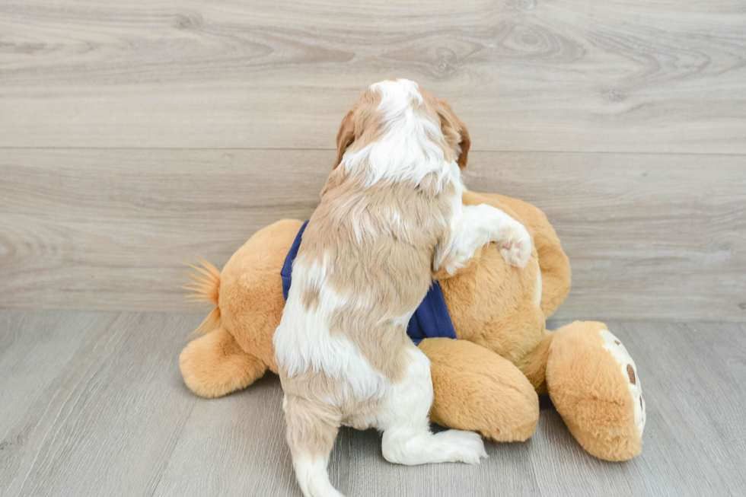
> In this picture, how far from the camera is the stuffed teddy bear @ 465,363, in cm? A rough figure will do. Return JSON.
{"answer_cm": 59}
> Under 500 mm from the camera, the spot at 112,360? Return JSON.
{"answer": false}
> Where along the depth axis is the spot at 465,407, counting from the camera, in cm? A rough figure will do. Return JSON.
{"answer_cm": 58}
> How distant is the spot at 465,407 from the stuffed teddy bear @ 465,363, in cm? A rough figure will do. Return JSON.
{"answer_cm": 4}
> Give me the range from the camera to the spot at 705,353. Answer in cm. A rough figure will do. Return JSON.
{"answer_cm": 73}
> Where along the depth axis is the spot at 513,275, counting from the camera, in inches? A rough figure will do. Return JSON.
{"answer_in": 24}
